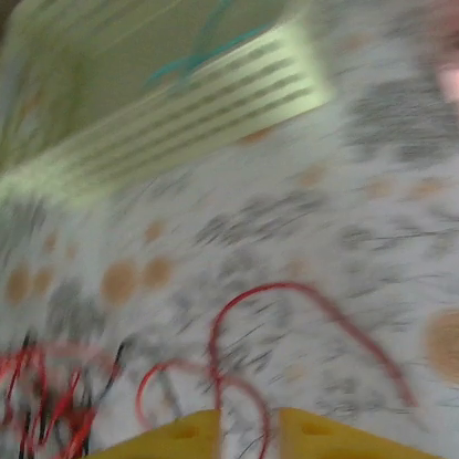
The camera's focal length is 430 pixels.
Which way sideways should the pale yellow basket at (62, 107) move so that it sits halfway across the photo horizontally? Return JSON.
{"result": "right"}
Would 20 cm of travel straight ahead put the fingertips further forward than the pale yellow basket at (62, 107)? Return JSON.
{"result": false}
